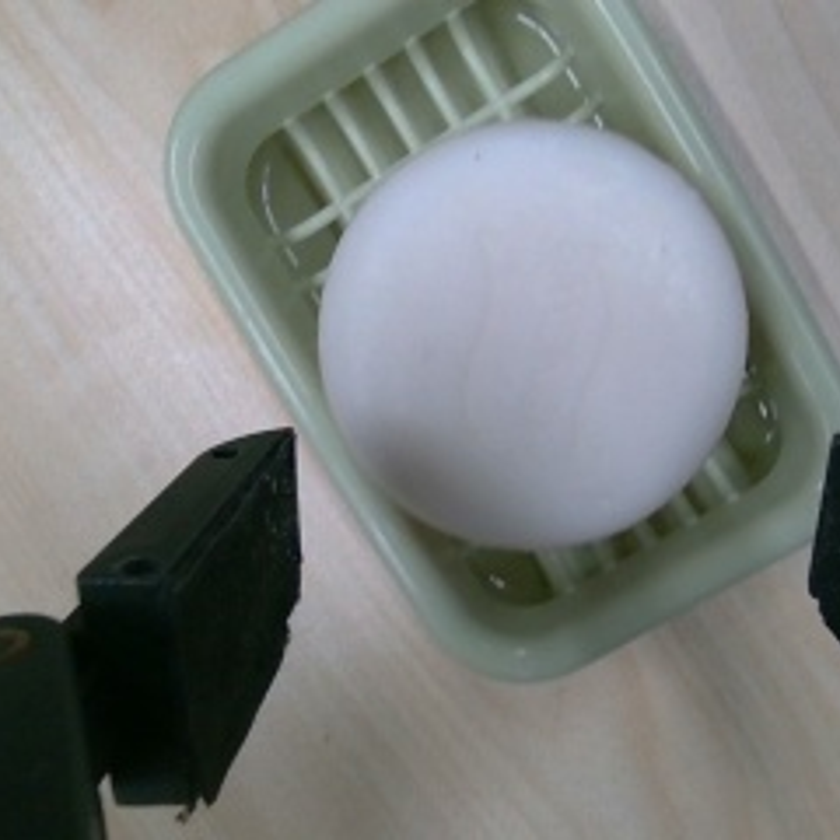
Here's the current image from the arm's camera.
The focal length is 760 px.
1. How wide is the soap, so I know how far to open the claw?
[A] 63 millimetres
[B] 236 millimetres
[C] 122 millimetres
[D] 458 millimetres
A
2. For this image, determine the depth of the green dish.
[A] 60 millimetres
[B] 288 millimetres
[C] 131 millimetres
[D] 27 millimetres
C
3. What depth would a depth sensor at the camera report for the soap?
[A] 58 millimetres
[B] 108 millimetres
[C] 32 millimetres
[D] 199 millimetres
B
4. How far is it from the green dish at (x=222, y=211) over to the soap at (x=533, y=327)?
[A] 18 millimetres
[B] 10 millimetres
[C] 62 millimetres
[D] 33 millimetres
C
